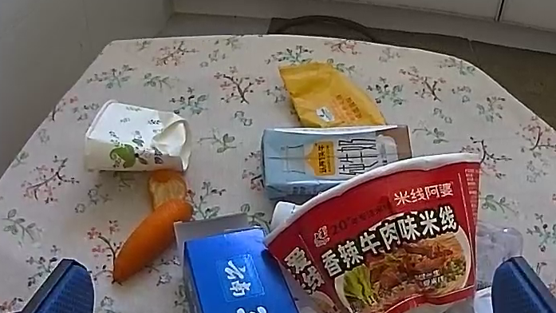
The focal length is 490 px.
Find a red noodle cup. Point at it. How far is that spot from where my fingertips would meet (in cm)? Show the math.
Where the fingertips would meet: pixel (294, 257), depth ~ 13.1 cm
Red noodle cup: pixel (380, 247), depth ~ 27.1 cm
Ahead = object depth - fingertip depth = 27.1 - 13.1 = 14.0 cm
Right of the fingertips ~ 4.8 cm
Down from the fingertips ~ 3.2 cm
Total distance = sqrt(ahead**2 + right**2 + down**2) = sqrt(14.0**2 + 4.8**2 + 3.2**2) = 15.1 cm
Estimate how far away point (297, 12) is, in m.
1.160
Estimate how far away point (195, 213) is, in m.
0.386
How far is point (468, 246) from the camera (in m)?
0.275
